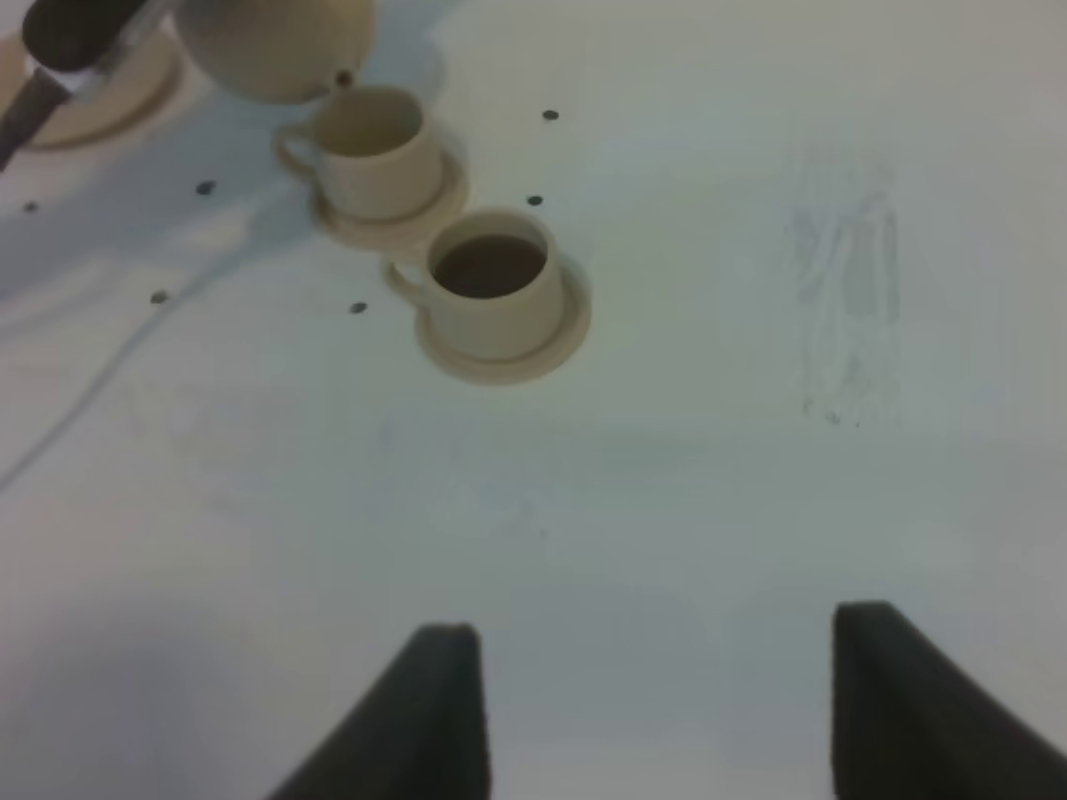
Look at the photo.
Ignore everything else; how wide is the small tan teacup located at (377, 167) in centimetres?
About 6.3 cm.
Need depth of the small tan teacup located at (377, 167) from the camera. Report lengths in centimetres.
About 51.0 cm.
